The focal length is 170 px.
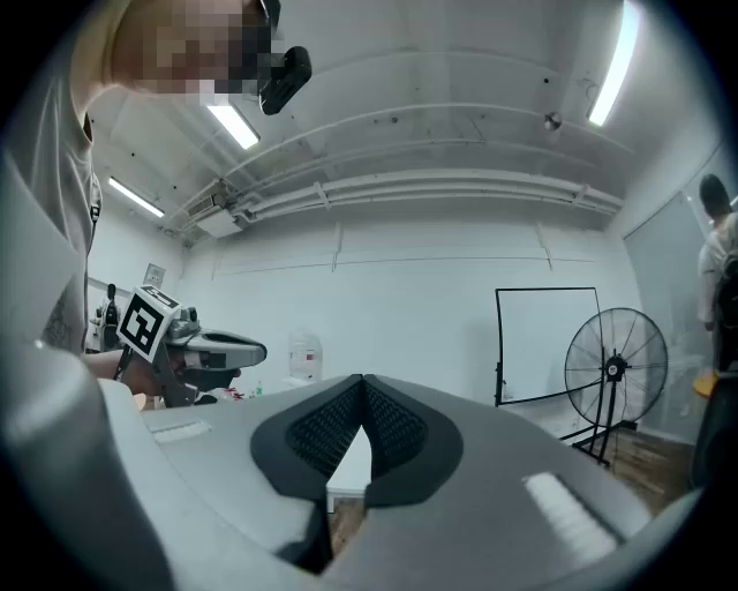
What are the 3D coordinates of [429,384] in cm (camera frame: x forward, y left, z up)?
(138.9, -53.6, -81.1)

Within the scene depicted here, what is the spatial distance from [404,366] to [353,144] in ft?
7.556

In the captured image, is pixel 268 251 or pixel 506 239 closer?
pixel 506 239

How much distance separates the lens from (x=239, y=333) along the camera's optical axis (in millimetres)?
2095

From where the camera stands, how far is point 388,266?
179.4 centimetres

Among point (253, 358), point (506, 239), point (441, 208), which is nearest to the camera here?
point (253, 358)

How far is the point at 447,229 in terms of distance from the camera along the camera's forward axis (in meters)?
1.739

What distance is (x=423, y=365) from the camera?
1449 millimetres

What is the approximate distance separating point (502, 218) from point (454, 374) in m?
1.747

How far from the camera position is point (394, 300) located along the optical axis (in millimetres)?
1678

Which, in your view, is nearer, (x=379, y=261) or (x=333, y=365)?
(x=333, y=365)

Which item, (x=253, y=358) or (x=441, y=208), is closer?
(x=253, y=358)

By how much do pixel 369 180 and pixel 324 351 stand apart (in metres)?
1.729

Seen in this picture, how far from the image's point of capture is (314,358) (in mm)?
1625

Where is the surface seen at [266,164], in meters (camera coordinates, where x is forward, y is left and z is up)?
(1.805, 1.350, 1.706)

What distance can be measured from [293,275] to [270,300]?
45.9 cm

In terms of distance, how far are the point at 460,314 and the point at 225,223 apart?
137.24 inches

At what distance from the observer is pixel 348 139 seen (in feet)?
4.825

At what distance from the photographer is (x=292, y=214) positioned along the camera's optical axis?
8.027 feet

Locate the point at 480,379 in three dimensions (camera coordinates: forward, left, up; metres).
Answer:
(1.282, -0.974, -0.753)

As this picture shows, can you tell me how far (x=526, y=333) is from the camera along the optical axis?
1.030 metres

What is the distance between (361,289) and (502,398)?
155.9 cm

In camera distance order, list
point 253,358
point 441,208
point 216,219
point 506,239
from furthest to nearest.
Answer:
point 216,219
point 441,208
point 506,239
point 253,358
